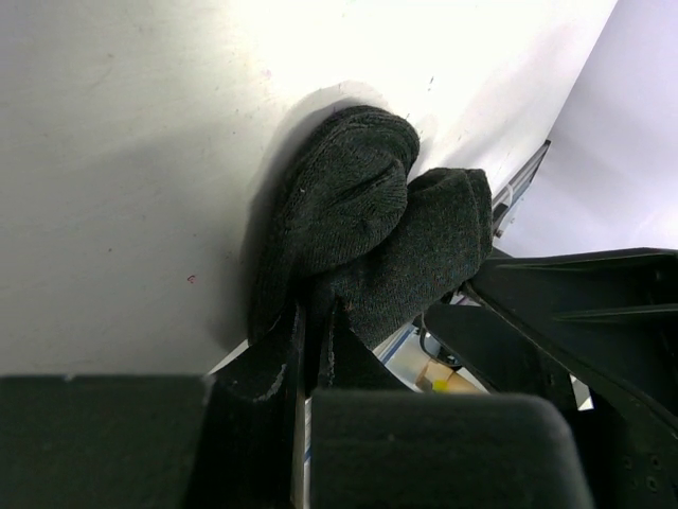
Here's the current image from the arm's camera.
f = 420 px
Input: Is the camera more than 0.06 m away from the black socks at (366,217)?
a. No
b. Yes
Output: b
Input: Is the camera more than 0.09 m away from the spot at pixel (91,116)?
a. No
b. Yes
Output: a
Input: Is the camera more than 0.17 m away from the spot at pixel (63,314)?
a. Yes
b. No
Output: b
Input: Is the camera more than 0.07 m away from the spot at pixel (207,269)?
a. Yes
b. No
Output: a
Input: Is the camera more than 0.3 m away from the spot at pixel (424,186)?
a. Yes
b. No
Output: b
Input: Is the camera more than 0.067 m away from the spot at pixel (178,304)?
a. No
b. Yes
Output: b
